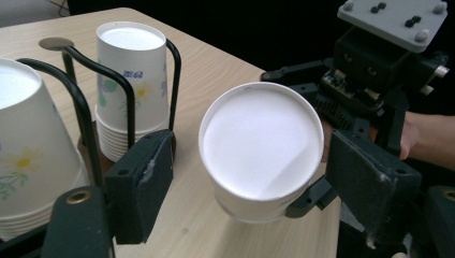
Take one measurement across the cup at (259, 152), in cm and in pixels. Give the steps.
True size ~ 5.1 cm
Endpoints: (208, 170), (322, 130)
Size in the image = sqrt((322 - 208)**2 + (170 - 130)**2) = 121 px
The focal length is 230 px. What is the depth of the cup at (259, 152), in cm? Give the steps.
Distance = focal length * true size / size in the image = 230 * 5.1 / 121 = 9.7 cm
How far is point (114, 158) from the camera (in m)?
0.244
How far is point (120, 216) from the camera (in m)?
0.068
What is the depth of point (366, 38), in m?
0.158
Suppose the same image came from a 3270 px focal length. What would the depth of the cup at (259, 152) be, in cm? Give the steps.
Distance = focal length * true size / size in the image = 3270 * 5.1 / 121 = 137.8 cm
